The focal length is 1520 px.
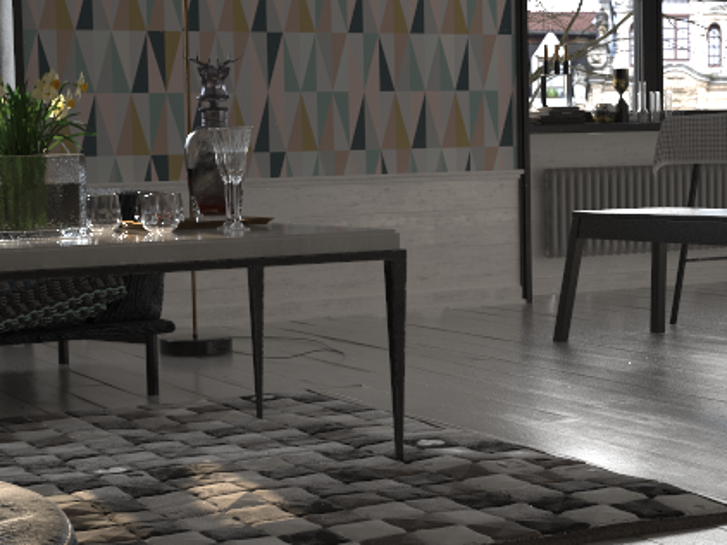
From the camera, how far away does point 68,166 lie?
3.11 meters

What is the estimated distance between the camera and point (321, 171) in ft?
21.0

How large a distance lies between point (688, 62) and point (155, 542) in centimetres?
4604

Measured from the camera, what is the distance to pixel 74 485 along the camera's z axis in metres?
3.02

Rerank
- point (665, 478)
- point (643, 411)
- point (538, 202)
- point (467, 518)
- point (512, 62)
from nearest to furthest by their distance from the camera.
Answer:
point (467, 518)
point (665, 478)
point (643, 411)
point (512, 62)
point (538, 202)

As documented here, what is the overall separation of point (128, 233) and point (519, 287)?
3.80 m

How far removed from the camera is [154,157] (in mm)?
6042

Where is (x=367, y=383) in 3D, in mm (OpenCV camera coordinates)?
(11, 328, 4515)

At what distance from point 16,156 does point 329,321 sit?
129 inches

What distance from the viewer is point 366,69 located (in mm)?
6486

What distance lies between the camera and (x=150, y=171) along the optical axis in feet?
19.8

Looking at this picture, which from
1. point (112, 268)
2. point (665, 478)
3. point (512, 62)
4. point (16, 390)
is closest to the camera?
point (112, 268)

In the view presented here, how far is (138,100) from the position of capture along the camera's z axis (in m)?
6.00

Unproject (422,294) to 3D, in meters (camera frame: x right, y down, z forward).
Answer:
(0.25, 0.09, 6.66)

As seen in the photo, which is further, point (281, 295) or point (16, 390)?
point (281, 295)

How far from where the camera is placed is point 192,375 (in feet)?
15.6

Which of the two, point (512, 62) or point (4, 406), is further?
point (512, 62)

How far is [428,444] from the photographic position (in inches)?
133

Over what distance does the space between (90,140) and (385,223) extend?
137 centimetres

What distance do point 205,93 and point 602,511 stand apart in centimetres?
142

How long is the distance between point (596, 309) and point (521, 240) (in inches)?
20.8

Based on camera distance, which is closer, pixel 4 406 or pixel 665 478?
pixel 665 478

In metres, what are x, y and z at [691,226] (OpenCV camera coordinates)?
(1.02, -0.14, 4.86)
